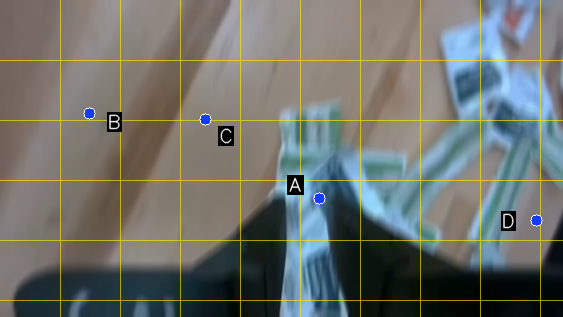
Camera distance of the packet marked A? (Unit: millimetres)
~145 millimetres
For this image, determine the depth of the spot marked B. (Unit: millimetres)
~112 millimetres
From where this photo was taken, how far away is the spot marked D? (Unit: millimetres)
~229 millimetres
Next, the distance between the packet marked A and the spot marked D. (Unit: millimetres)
~208 millimetres
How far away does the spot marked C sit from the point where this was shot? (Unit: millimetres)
~129 millimetres
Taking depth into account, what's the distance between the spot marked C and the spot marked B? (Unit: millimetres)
~45 millimetres
